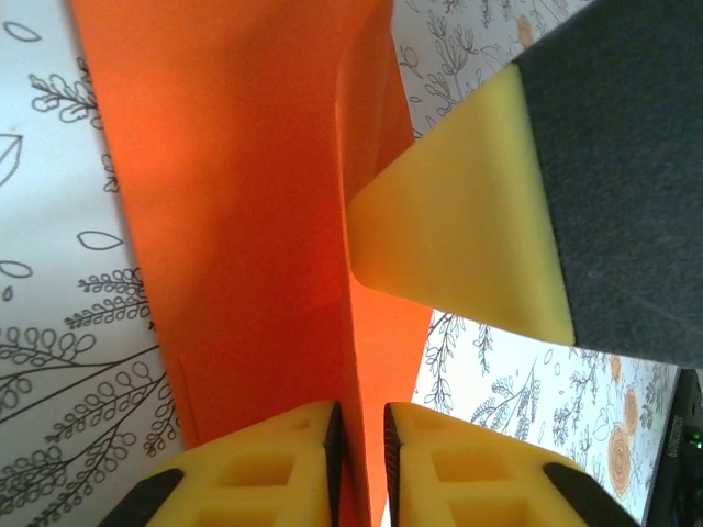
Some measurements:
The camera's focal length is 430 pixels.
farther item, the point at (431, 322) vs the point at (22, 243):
The point at (431, 322).
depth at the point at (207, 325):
8.8 centimetres.
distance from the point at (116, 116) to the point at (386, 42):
9.2 centimetres.
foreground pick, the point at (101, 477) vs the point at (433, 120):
The point at (101, 477).
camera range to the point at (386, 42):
13.8 centimetres.
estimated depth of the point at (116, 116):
8.0 centimetres.
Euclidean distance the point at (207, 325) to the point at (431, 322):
7.7 centimetres.
